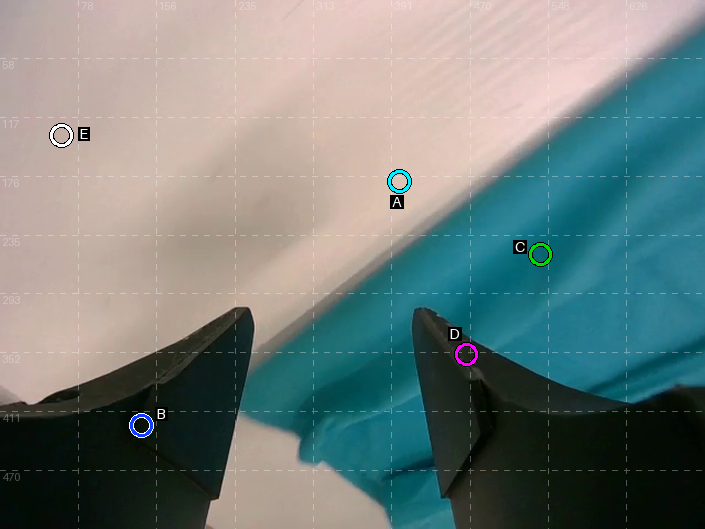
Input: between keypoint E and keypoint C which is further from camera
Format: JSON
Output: {"value": "keypoint C"}
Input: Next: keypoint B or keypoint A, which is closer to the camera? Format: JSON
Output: {"value": "keypoint B"}
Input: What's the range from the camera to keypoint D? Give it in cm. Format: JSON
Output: {"value_cm": 9.8}
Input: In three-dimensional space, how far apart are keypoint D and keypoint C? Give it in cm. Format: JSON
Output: {"value_cm": 14.0}
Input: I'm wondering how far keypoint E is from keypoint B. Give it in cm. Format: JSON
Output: {"value_cm": 17.0}
